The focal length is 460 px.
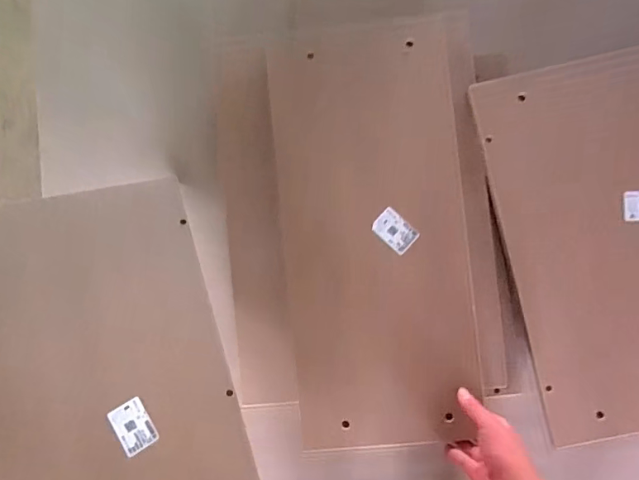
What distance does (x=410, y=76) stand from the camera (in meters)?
0.655

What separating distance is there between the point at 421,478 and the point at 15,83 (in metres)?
1.301

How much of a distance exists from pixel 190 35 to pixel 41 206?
1.153 ft

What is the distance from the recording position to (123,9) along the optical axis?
0.760 m

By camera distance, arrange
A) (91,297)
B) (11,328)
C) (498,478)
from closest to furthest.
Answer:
(498,478), (11,328), (91,297)

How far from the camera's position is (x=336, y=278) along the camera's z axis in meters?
0.648

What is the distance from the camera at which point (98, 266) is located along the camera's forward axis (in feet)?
2.139

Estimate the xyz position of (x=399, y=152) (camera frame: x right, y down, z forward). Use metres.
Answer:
(0.116, -0.126, 0.660)

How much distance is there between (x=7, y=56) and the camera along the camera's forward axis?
1.181 meters

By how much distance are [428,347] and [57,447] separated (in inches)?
19.82

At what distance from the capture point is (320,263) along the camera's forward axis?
648 mm

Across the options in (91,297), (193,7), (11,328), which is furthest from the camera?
(193,7)

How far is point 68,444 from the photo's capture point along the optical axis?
59.5cm

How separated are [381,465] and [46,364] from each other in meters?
0.473

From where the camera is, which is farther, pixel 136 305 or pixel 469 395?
pixel 136 305

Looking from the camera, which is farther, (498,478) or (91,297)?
(91,297)

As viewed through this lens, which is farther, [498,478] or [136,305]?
[136,305]

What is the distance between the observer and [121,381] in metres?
0.649

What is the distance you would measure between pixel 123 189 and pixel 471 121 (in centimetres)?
50.9

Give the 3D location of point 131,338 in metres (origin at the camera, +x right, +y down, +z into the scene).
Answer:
(-0.272, 0.141, 0.662)

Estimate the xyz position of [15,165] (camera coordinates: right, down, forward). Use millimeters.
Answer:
(-789, -192, 1192)

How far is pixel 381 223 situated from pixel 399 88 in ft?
0.641

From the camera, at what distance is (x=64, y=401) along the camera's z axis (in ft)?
1.983
